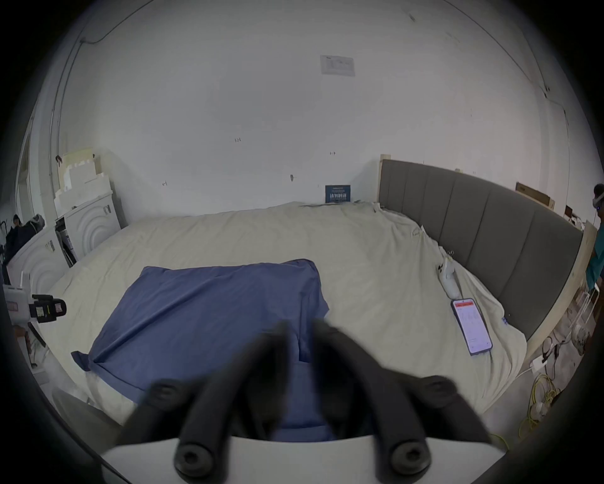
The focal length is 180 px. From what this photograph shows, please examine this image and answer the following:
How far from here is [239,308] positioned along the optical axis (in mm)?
389

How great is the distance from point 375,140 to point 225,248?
3.702 ft

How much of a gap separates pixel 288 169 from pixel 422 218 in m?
0.832

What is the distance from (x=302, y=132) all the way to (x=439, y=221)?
36.03 inches

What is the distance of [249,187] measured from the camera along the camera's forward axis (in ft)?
3.690

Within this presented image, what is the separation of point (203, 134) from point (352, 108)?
3.254 ft

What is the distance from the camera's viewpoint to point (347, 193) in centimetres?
118.5

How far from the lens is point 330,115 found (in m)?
0.942

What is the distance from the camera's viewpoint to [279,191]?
3.780ft

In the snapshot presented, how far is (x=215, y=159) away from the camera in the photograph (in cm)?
101.8

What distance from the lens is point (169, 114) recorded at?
0.808m

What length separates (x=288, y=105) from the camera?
0.899m

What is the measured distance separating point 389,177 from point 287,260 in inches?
30.99

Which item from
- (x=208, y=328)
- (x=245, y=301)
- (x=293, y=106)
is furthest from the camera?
(x=293, y=106)

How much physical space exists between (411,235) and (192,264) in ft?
2.722

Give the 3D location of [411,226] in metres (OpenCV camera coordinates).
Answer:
(0.464, -0.067, 0.675)

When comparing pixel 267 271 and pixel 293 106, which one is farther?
pixel 293 106

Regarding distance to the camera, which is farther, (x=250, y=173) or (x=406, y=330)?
(x=250, y=173)

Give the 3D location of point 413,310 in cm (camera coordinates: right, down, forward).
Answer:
(26.1, 16.1, 35.0)

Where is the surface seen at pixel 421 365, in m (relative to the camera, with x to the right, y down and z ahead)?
(0.224, 0.231, 0.235)

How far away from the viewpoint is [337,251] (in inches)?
23.05

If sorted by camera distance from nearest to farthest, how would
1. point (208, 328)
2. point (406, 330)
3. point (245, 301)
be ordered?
point (406, 330) < point (208, 328) < point (245, 301)

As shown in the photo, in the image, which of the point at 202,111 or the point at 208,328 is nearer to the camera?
the point at 208,328
